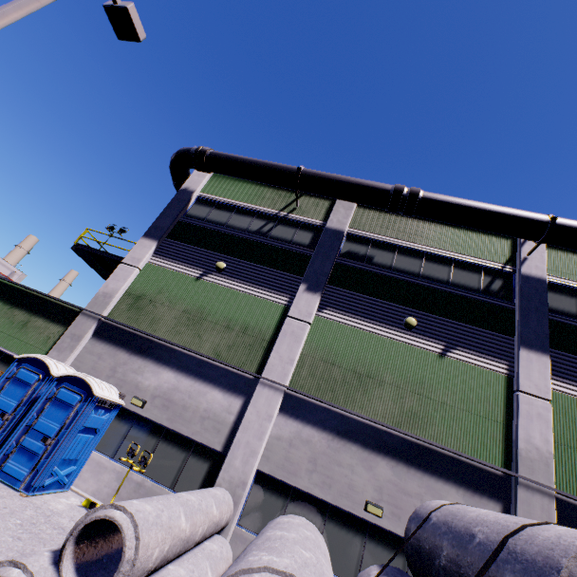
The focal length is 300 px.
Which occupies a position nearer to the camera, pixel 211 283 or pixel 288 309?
pixel 288 309

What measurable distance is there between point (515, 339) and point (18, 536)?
570 inches

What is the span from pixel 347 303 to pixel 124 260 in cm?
1001

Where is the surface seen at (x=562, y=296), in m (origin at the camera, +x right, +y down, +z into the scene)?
(10.54, 0.30, 11.67)

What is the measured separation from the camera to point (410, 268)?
42.0 feet

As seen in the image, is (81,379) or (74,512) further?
(81,379)

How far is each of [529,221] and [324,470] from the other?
11501 millimetres

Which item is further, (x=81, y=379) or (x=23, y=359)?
(x=23, y=359)

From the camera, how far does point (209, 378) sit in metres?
10.9

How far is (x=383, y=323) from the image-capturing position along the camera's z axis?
1147 cm

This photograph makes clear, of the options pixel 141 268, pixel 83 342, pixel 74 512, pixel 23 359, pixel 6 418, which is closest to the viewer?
pixel 74 512

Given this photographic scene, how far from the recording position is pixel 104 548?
4592 mm

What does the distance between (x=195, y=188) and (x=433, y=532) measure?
633 inches

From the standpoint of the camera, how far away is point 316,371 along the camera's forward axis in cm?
1071

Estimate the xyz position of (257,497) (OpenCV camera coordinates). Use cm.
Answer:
(-92, 621, 903)

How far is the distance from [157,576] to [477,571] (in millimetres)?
4593

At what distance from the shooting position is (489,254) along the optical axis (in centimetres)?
1273

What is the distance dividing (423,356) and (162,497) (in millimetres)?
8902

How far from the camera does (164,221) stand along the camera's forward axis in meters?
14.7

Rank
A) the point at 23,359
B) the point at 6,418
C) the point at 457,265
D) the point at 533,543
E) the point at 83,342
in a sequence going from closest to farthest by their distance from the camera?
the point at 533,543 < the point at 6,418 < the point at 23,359 < the point at 83,342 < the point at 457,265

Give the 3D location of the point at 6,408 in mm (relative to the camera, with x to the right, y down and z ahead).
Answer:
(-8188, 3476, 8830)

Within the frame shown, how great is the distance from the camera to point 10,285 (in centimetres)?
1366

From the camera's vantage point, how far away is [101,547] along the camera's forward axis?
14.8 feet
